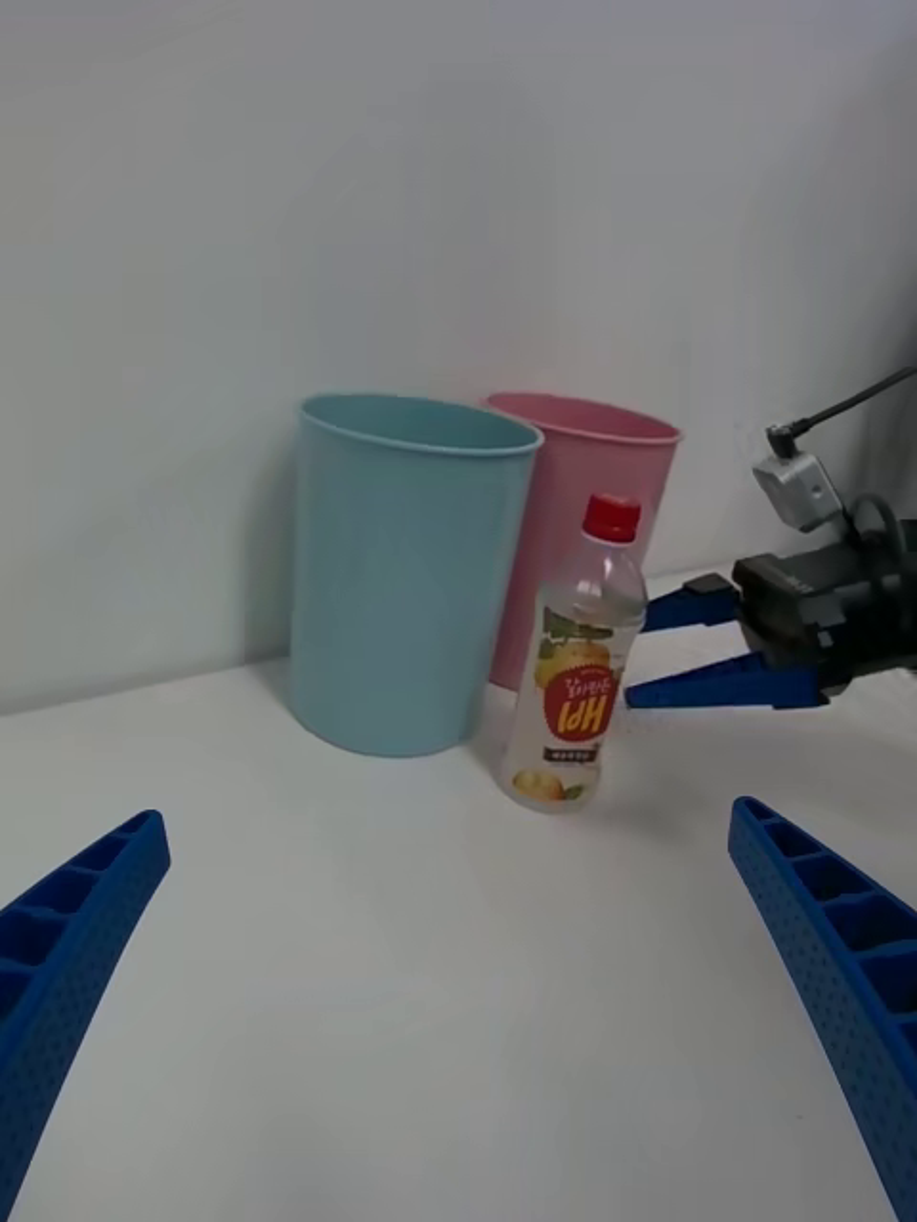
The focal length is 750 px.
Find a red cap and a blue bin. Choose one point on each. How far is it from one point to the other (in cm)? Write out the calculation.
Red cap: at (612, 520), depth ≈ 41.5 cm
Blue bin: at (405, 545), depth ≈ 43.4 cm
Offset across the image ≈ 11.6 cm
Depth offset = 43.4 - 41.5 = 1.9 cm
Straight-line distance = √(offset across the image² + depth offset²) = √(11.6² + 1.9²) = 11.8 cm
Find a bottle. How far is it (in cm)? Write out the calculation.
Location: (583, 634)
Opposite edges: (540, 810), (618, 499)
Apparent span = √((618 - 540)² + (810 - 499)²) = 321 px
Real span ≈ 19.4 cm
Distance from the camera = focal length × real span / apparent span = 750 × 19.4 / 321 = 45.3 cm
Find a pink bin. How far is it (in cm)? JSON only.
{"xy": [581, 447], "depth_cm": 51.1}
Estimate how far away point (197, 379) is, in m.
0.484
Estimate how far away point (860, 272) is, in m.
0.870
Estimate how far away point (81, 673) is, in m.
0.507
